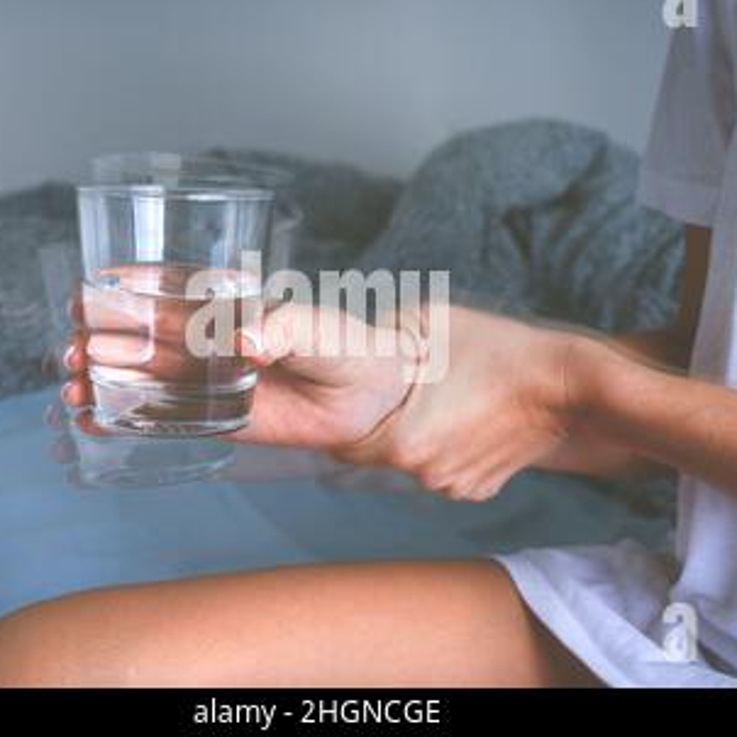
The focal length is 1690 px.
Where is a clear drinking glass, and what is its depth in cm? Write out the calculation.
Location: (172, 301)
Opposite edges: (167, 435), (179, 174)
Apparent size = sqrt((179 - 167)^2 + (435 - 174)^2) = 261 px
Actual size: about 10.0 cm
Distance from the camera = focal length * actual size / apparent size = 1690 * 10.0 / 261 = 64.8 cm
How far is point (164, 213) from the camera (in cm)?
62.9
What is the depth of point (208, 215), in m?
0.63
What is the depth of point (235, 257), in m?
0.65
